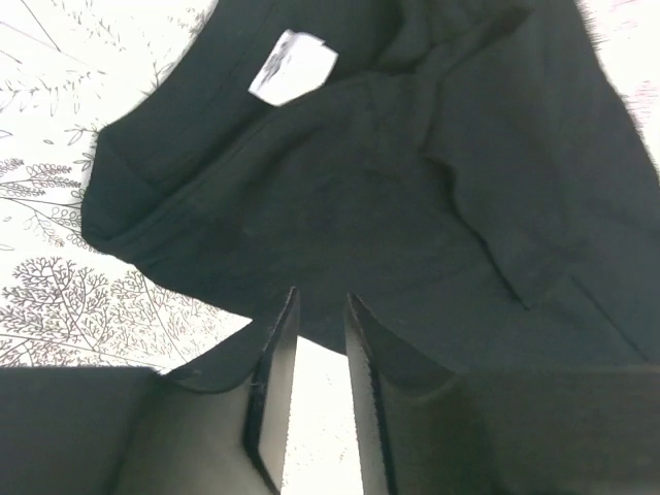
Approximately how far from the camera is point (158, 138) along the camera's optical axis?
0.554ft

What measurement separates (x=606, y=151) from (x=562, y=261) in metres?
0.086

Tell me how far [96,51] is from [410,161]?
152mm

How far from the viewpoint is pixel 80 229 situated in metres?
0.169

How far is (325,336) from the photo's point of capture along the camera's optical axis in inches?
9.53

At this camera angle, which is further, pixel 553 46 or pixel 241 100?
pixel 553 46

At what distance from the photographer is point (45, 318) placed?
0.579 ft

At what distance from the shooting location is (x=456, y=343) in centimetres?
29.0

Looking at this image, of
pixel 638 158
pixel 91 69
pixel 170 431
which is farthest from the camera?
pixel 638 158

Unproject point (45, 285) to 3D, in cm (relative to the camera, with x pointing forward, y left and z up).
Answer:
(17.2, 11.8, -1.5)

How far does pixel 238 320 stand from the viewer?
218mm

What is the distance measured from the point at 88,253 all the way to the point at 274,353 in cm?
12.6

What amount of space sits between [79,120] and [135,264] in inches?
2.52

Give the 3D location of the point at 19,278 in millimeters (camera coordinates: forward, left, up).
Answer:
(167, 126, -12)

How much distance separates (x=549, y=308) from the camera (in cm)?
32.5

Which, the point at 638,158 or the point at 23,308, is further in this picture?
the point at 638,158

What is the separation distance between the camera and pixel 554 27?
0.756 ft
